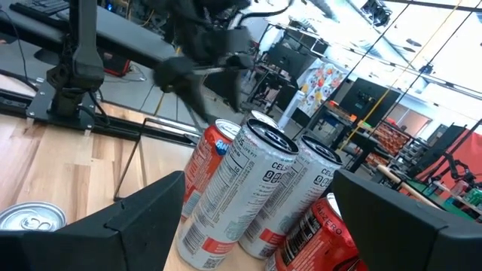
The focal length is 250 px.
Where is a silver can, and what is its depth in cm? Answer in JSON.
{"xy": [260, 157], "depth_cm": 20.1}
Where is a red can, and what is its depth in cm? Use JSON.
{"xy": [220, 134], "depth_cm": 26.3}
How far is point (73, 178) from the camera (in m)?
0.450
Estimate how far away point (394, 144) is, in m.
4.914
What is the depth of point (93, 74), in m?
0.525
